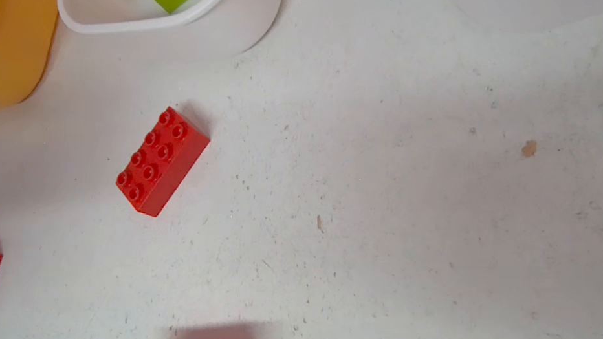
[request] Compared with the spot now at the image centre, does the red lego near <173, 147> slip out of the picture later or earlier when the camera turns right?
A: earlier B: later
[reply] A
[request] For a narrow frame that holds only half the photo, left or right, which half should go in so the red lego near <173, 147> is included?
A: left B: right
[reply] A
